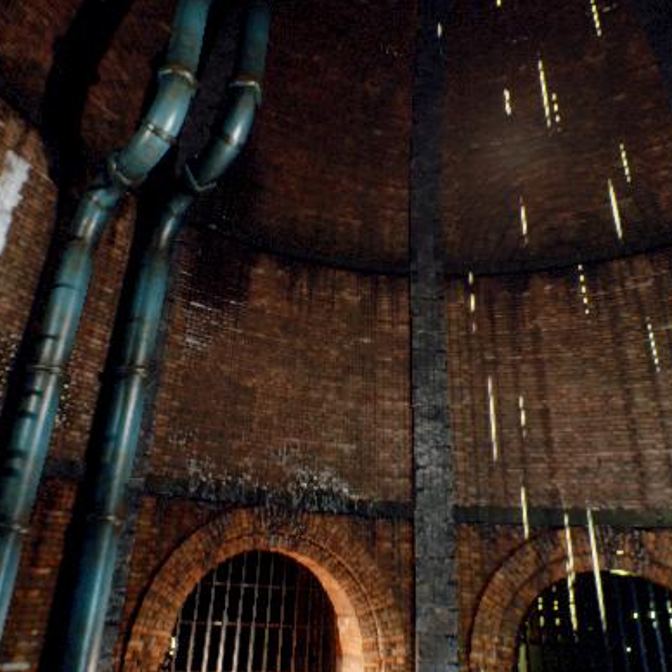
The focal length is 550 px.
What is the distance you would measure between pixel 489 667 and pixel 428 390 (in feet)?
15.3

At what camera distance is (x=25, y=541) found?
672cm

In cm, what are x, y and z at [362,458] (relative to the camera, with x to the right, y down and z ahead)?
(48, 228, 1043)

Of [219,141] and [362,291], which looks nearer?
[219,141]

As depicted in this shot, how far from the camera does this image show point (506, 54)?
12.4 m

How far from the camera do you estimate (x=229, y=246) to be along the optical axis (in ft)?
35.8

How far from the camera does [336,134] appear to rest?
12.5 metres

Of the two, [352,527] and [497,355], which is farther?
[497,355]

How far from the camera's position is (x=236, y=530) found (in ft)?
29.8

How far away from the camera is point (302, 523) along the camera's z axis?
957 centimetres

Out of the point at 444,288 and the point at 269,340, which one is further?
the point at 444,288

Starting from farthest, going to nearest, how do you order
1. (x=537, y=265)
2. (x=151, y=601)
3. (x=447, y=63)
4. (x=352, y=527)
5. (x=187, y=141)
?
(x=447, y=63)
(x=537, y=265)
(x=187, y=141)
(x=352, y=527)
(x=151, y=601)

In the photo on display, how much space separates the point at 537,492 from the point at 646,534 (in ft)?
5.59

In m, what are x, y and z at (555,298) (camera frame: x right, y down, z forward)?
(4.37, -0.76, 11.38)

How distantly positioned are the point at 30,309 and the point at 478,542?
8279mm

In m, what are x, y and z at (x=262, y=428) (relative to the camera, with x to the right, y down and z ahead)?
(-1.36, 1.68, 10.01)

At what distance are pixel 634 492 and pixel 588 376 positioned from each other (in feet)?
7.03

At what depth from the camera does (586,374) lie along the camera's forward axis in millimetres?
10607

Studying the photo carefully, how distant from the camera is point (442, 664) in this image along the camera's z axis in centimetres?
906

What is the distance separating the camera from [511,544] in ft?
32.3

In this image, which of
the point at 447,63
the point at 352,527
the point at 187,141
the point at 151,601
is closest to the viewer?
the point at 151,601

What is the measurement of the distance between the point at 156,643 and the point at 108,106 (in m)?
8.77

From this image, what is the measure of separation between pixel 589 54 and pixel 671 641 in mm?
20132
